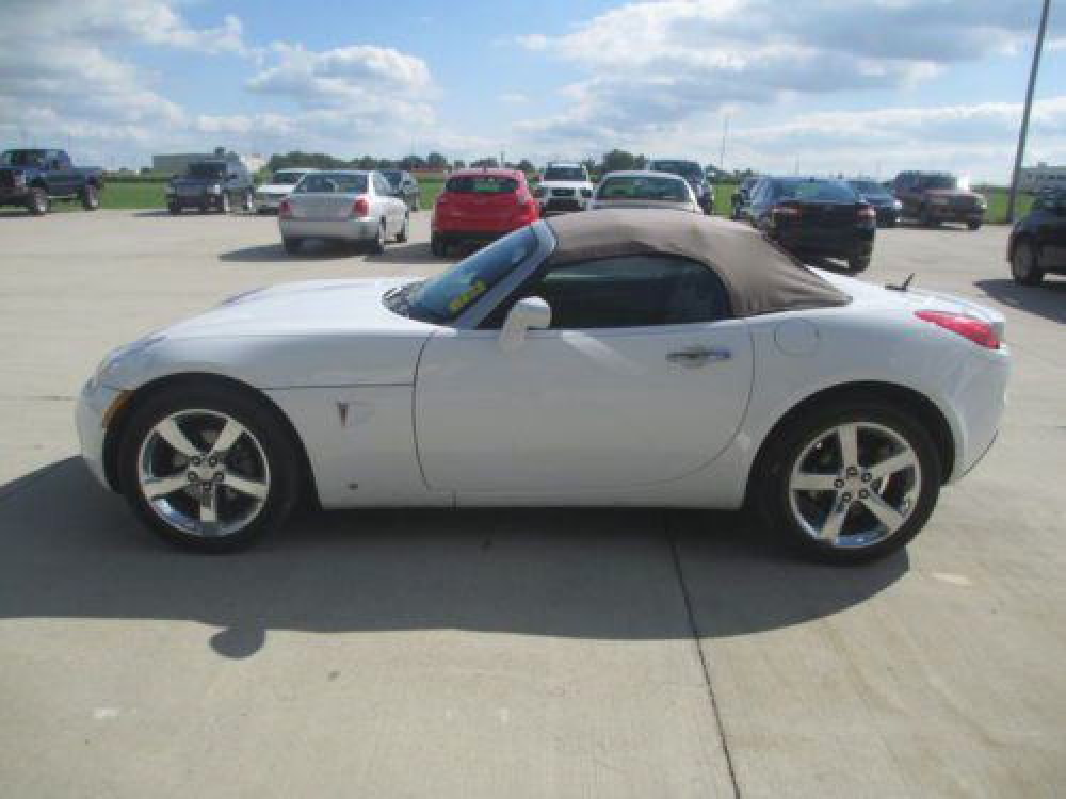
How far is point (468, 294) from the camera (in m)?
3.582
